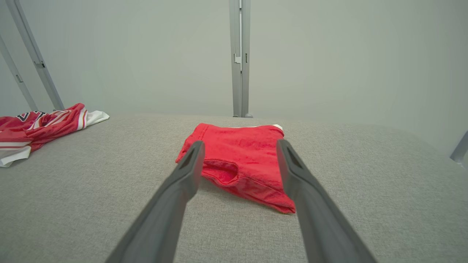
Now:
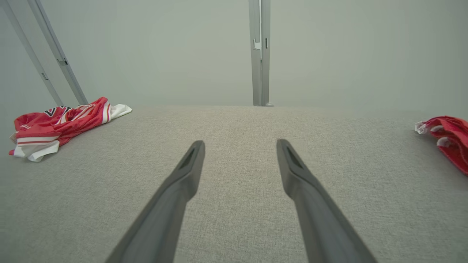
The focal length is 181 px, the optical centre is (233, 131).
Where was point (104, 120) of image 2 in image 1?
[79, 127]
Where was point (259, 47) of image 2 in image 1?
[239, 61]
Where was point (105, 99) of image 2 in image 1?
[82, 105]
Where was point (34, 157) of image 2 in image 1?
[3, 162]
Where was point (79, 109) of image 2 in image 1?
[54, 115]
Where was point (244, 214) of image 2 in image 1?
[209, 219]
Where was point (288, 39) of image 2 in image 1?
[266, 55]
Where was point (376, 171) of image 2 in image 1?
[332, 179]
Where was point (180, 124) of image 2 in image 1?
[157, 132]
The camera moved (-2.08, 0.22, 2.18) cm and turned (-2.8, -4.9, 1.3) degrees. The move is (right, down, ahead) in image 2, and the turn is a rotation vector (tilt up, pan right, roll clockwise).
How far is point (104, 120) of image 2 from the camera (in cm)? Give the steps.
Same point in image 1: (79, 127)
Lens distortion: too large to triangulate
Depth by eye ≈ 45.6 cm
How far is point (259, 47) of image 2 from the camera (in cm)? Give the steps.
Same point in image 1: (239, 61)
Lens distortion: small
Without the rotation = (239, 61) rotated by (2.8, 4.9, -1.3) degrees = (253, 50)
Disparity in x = 253 − 259 = -6 px, too small to triangulate
Depth by eye ≈ 70.5 cm
